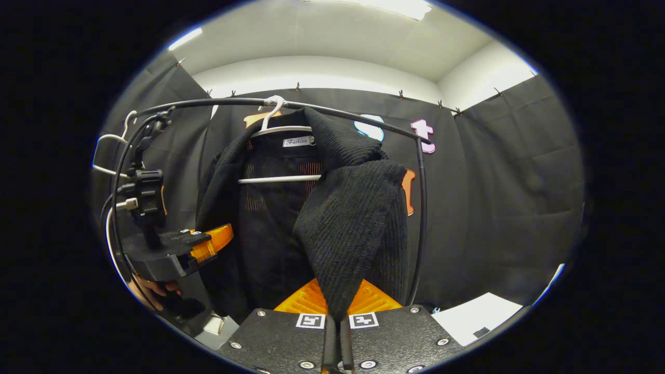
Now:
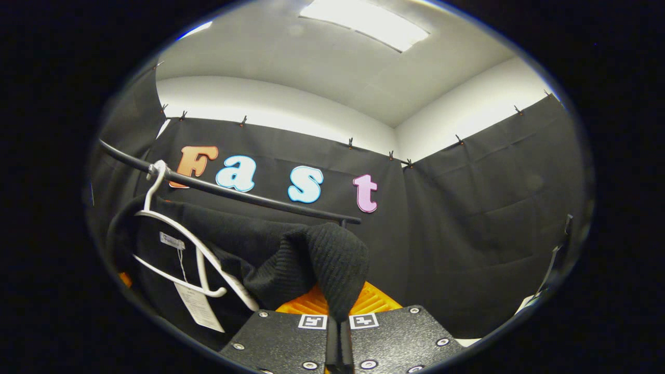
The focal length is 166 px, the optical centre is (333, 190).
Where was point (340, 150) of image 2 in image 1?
[393, 101]
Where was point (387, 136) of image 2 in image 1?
[432, 89]
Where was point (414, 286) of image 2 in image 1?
[473, 233]
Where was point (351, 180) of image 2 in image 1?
[409, 124]
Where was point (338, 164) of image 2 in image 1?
[395, 111]
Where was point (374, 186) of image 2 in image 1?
[430, 129]
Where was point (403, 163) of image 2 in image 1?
[452, 111]
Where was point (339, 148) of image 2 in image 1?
[392, 99]
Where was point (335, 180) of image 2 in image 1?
[396, 126]
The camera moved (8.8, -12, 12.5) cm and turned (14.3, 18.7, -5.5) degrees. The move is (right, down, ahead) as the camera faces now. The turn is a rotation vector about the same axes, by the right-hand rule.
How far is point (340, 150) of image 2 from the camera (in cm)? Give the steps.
Same point in image 1: (393, 101)
Lens distortion: too large to triangulate
Depth ≈ 112.8 cm
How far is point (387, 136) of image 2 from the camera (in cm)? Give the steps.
Same point in image 1: (432, 89)
Lens distortion: too large to triangulate
Depth ≈ 196.8 cm
